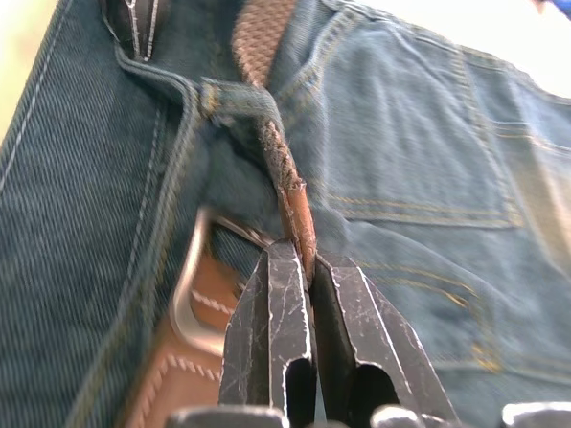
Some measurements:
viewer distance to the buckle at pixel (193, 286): 4.8 in
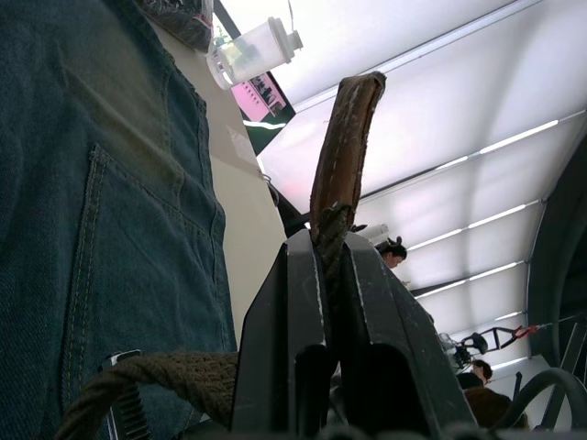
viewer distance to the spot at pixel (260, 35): 23.1 in
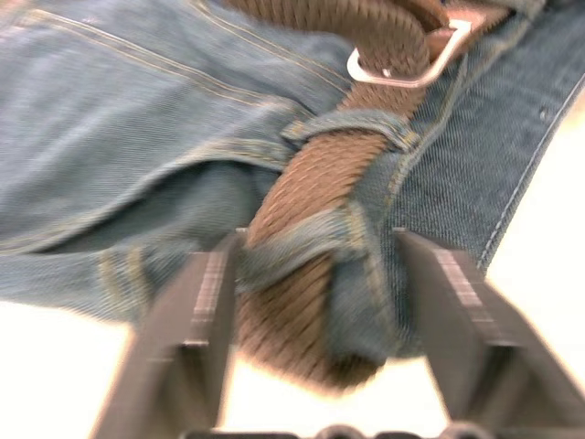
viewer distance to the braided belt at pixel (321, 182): 4.2 in
